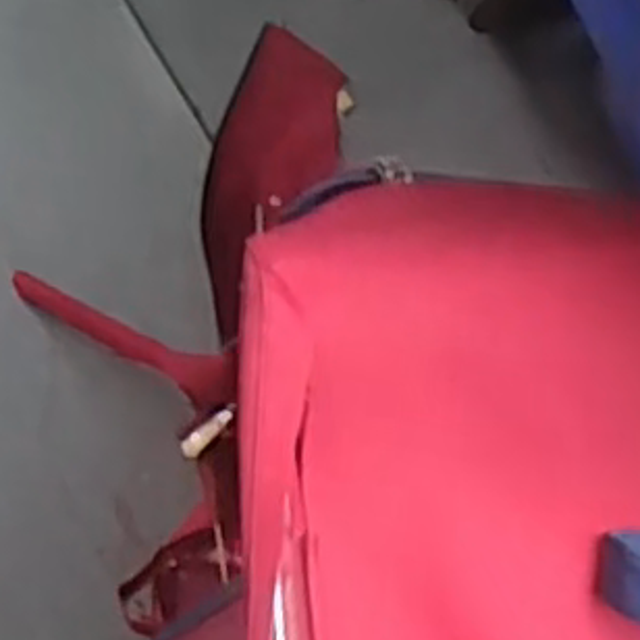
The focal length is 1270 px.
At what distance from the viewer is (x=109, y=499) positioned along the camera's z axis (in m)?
1.009

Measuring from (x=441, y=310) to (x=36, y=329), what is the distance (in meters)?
0.647

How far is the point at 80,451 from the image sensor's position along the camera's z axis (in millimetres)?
1017

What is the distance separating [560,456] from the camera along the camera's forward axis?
453 millimetres

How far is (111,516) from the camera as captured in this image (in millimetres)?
1006

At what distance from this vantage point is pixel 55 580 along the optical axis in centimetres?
100.2

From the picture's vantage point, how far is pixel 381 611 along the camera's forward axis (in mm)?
452

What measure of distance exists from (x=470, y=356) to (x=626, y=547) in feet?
0.287

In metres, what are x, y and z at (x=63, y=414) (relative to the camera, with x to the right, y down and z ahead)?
(-0.204, 0.076, 1.024)

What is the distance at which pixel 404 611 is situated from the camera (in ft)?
1.486

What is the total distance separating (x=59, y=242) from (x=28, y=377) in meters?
0.111

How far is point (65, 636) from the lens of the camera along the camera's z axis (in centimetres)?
99.3

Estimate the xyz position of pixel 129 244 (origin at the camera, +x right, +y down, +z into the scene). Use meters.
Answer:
(-0.152, -0.060, 1.040)

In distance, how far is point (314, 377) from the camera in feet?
1.430

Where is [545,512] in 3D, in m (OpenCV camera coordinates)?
(0.082, 0.070, 0.455)

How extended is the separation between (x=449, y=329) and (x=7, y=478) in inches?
25.87

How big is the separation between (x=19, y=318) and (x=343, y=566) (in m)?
0.644
